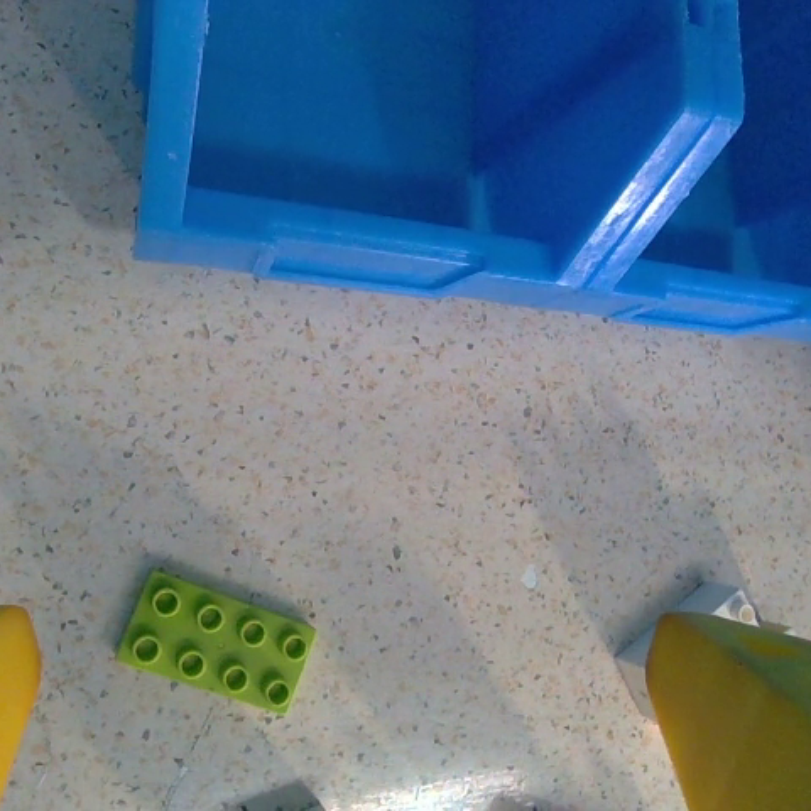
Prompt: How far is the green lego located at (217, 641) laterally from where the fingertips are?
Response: 0.04 m left

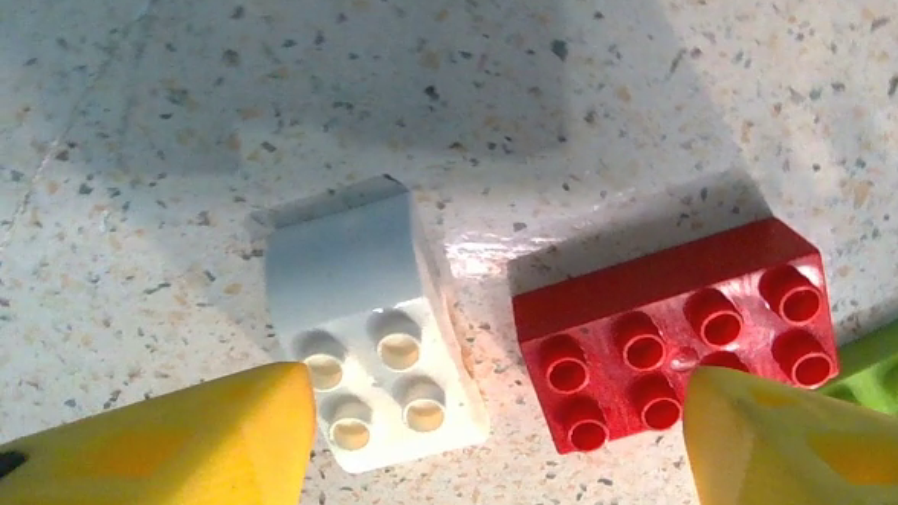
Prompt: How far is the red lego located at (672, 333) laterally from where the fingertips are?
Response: 0.04 m right

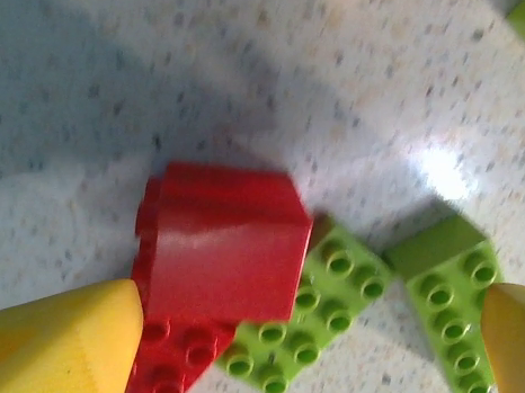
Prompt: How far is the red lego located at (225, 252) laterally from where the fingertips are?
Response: 0.02 m left

